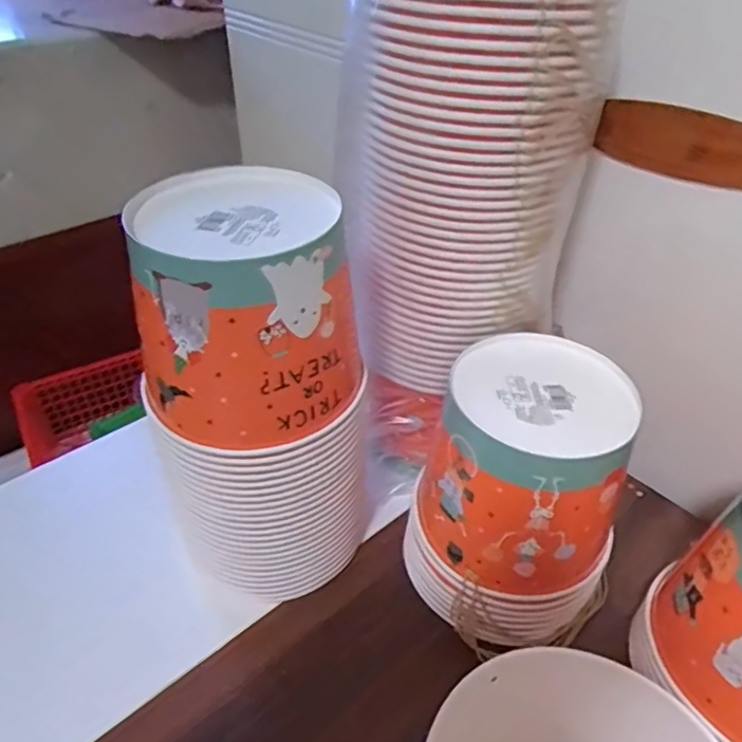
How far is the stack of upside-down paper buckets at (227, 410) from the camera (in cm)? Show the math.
Edges: (227, 165), (279, 602)
Real span: about 32.9 cm
Apparent span = sqrt((279 - 227)^2 + (602 - 165)^2) = 440 px
Focal length: about 600 px
Distance from the camera = focal length * real span / apparent span = 600 * 32.9 / 440 = 44.9 cm
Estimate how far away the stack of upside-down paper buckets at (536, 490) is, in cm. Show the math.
Edges: (557, 336), (481, 641)
Real span: about 23.9 cm
Apparent span = sqrt((557 - 481)^2 + (641 - 336)^2) = 314 px
Distance from the camera = focal length * real span / apparent span = 600 * 23.9 / 314 = 45.7 cm
